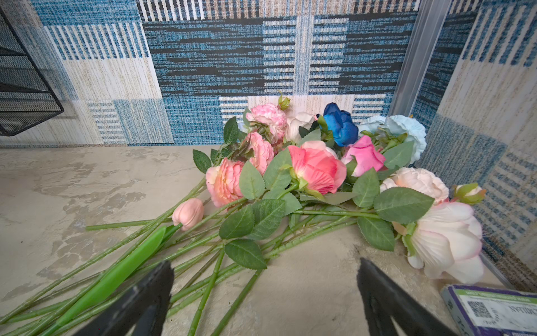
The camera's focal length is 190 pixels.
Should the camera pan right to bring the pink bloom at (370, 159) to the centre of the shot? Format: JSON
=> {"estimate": "yes"}
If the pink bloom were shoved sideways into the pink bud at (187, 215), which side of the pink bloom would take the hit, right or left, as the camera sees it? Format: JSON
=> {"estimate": "left"}
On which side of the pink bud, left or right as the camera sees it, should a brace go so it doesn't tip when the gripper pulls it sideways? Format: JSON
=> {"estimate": "right"}
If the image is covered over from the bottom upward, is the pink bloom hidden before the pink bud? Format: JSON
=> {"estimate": "no"}
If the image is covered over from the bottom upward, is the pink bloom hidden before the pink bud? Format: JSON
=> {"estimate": "no"}
